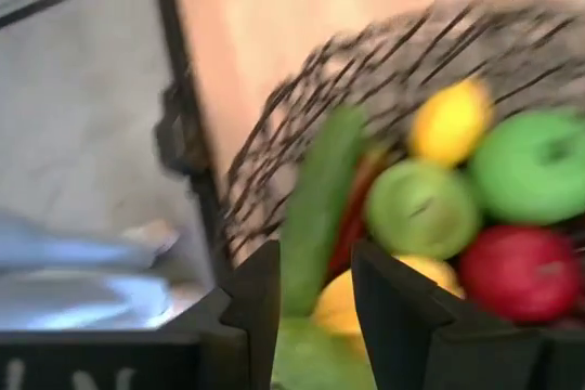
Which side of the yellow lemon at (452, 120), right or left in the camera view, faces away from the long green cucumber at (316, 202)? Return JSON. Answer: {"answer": "right"}
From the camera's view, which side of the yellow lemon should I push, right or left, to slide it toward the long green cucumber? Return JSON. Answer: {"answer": "right"}
